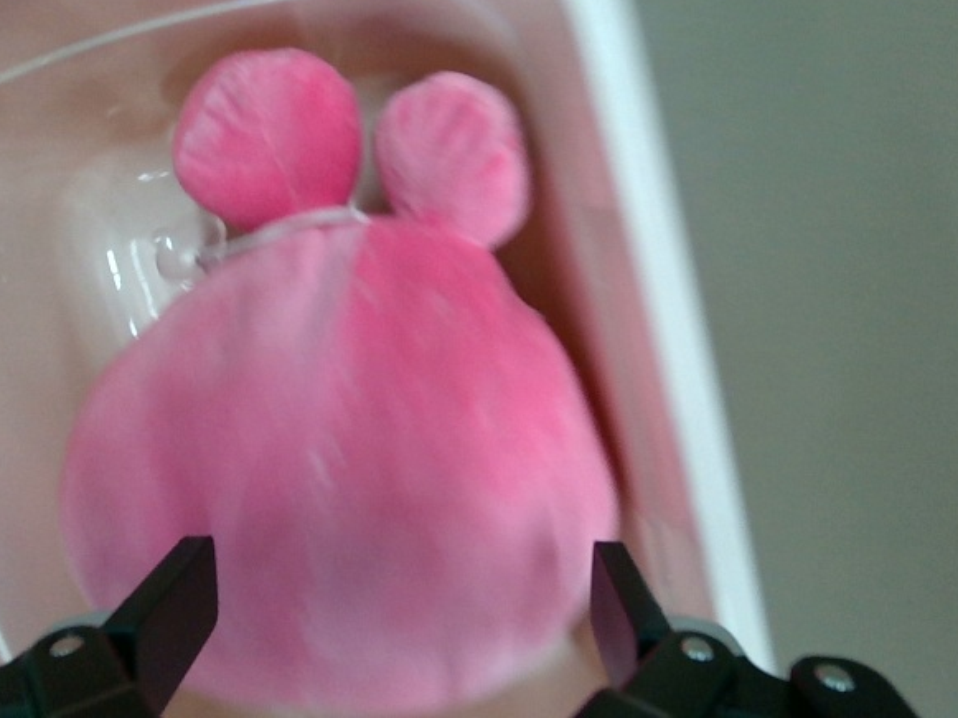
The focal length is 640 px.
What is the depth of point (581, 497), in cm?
17.8
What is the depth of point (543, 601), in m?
0.170
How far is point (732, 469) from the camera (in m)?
0.311
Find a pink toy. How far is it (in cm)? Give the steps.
Location: (352, 408)
Edge pixels: (219, 266), (563, 633)
Span in the image = √((563 − 219)² + (633 − 266)²) = 503 px
Real span ≈ 14.2 cm
Depth = focal length × real span / span in the image = 640 × 14.2 / 503 = 18.1 cm
